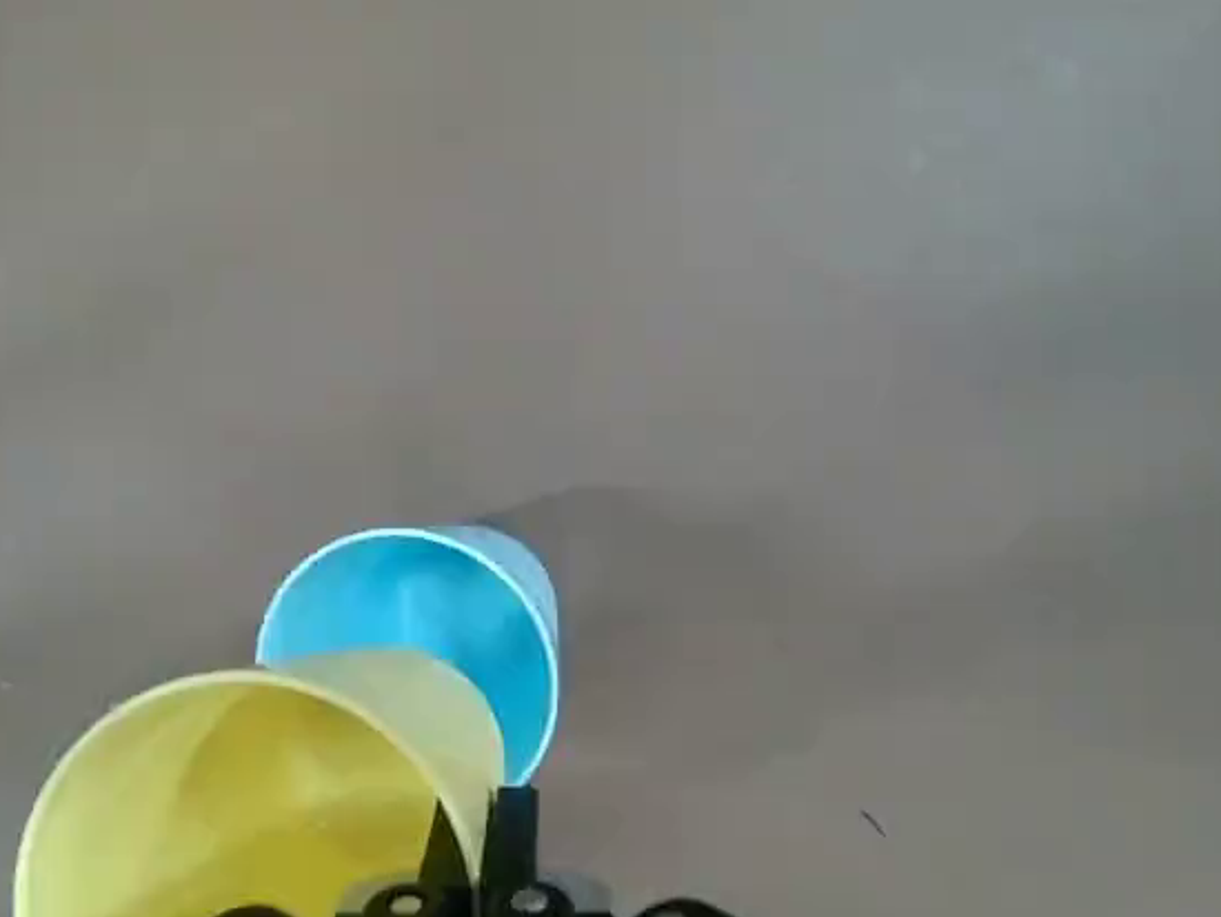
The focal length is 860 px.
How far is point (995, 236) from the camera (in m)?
0.256
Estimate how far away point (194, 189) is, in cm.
28.7
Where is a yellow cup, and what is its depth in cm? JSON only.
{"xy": [220, 793], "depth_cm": 17.6}
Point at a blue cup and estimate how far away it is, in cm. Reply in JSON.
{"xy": [458, 593], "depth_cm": 28.7}
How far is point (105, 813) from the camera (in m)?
0.150
